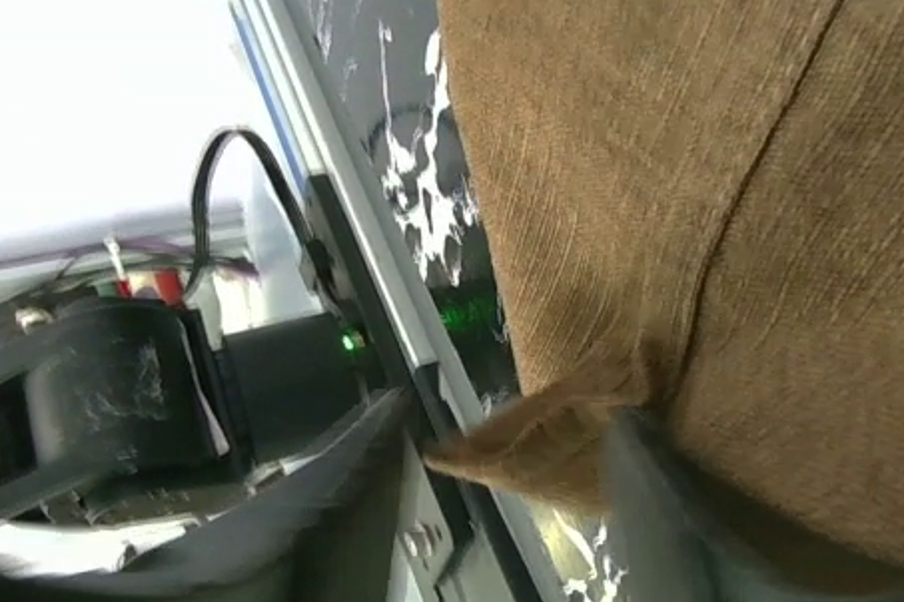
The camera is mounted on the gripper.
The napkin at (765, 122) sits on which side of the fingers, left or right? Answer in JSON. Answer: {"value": "right"}
